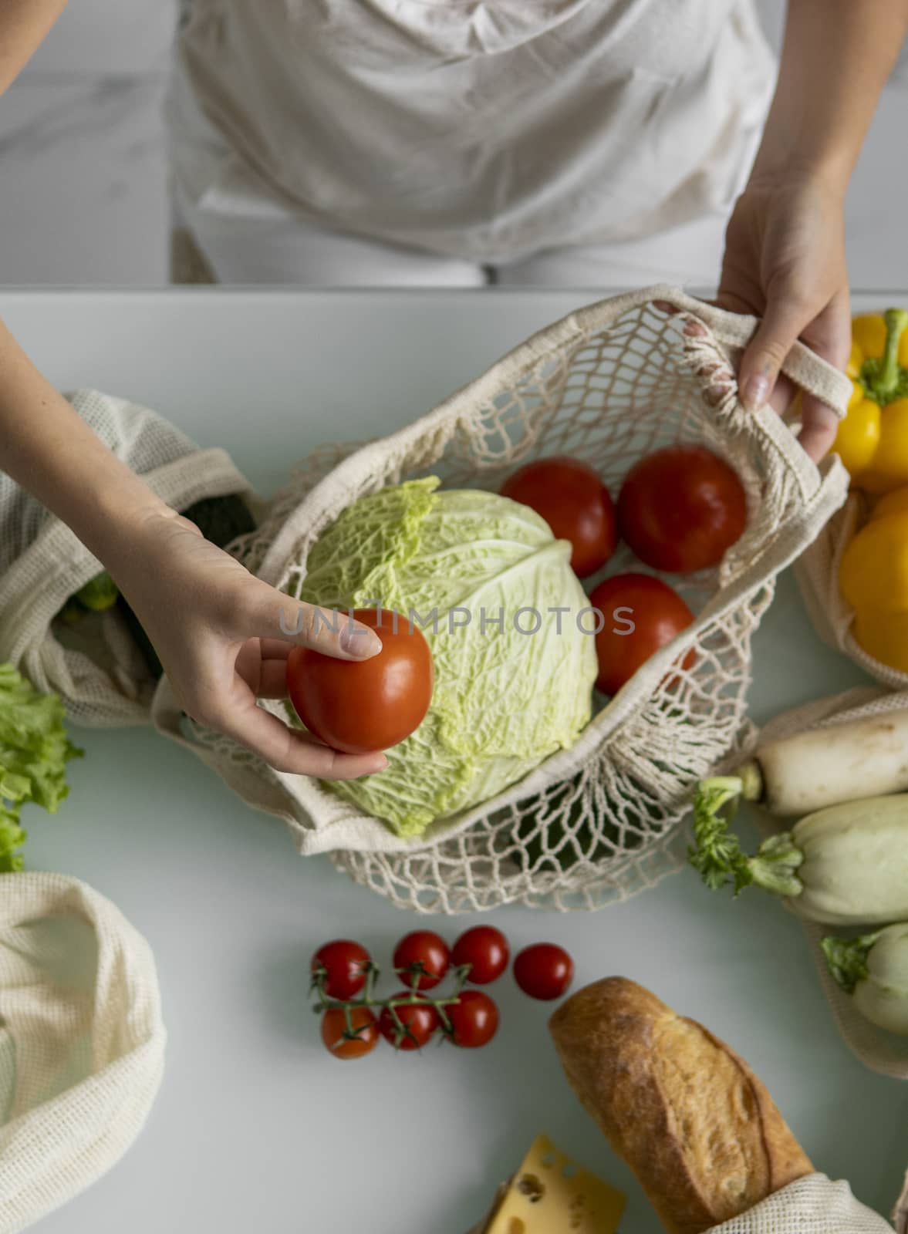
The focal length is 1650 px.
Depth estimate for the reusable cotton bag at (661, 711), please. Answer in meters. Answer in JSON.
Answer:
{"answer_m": 0.856}
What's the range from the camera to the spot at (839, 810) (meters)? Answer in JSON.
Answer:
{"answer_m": 0.830}
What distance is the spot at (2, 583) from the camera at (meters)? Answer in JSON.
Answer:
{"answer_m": 0.831}
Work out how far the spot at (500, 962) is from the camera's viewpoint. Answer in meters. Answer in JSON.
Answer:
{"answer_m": 0.843}
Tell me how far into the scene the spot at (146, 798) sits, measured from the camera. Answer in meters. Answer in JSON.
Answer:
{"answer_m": 0.874}
